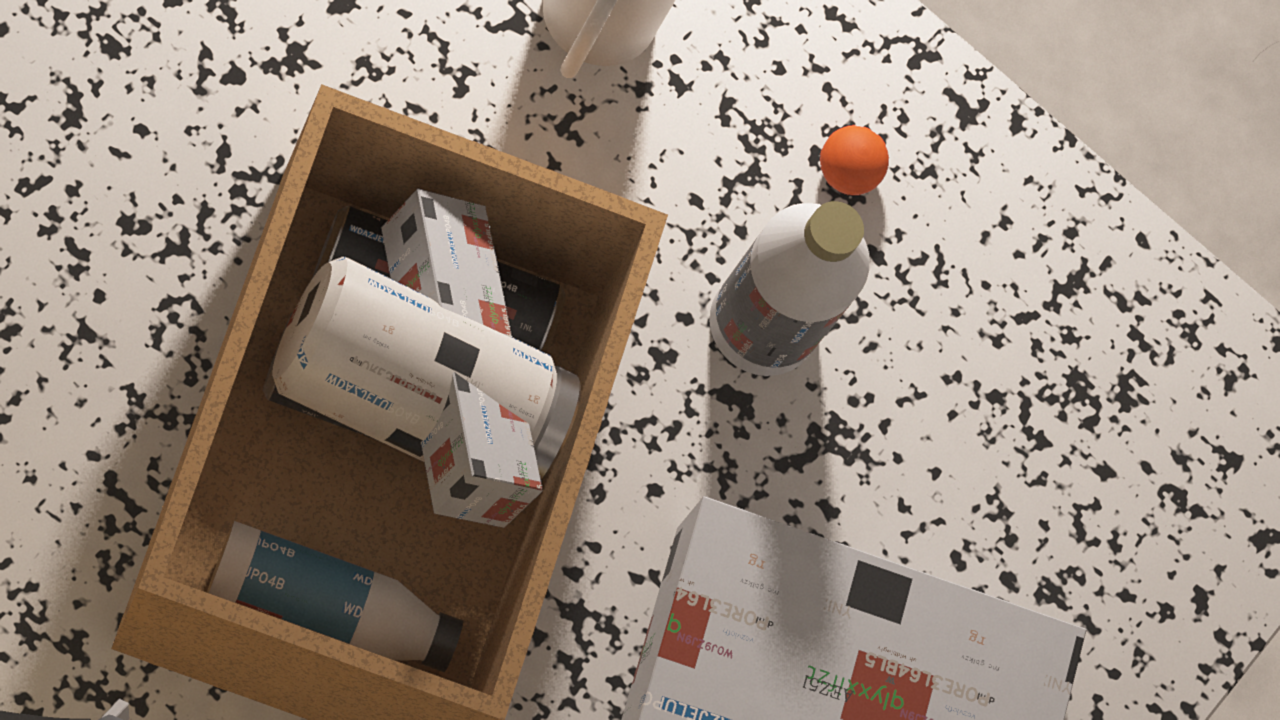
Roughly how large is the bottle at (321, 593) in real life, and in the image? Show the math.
Real size: about 13.6 cm
Opposite edges: (219, 556), (457, 642)
Size in pixels = sqrt((457 - 219)^2 + (642 - 556)^2) = 253 px
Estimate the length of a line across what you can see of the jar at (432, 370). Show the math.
Real size: about 7.7 cm
Opposite edges: (395, 447), (459, 315)
Size in pixels = sqrt((459 - 395)^2 + (447 - 315)^2) = 147 px
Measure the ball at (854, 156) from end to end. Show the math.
Real size: about 3.9 cm
Opposite edges: (854, 126), (854, 194)
Size in pixels = 194 - 126 = 68 px
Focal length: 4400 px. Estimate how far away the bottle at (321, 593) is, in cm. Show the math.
Depth = focal length * real size / size in pixels = 4400 * 13.6 / 253 = 236.5 cm
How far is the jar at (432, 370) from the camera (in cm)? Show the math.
Depth = focal length * real size / size in pixels = 4400 * 7.7 / 147 = 230.5 cm
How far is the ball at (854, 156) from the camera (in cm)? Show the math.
Depth = focal length * real size / size in pixels = 4400 * 3.9 / 68 = 252.4 cm
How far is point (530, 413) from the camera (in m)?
2.31
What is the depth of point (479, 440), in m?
2.28
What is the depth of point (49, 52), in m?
2.46
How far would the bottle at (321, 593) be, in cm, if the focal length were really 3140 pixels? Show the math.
Depth = focal length * real size / size in pixels = 3140 * 13.6 / 253 = 168.8 cm
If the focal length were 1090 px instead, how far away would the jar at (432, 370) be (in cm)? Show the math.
Depth = focal length * real size / size in pixels = 1090 * 7.7 / 147 = 57.1 cm
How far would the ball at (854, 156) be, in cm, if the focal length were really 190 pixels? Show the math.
Depth = focal length * real size / size in pixels = 190 * 3.9 / 68 = 10.9 cm
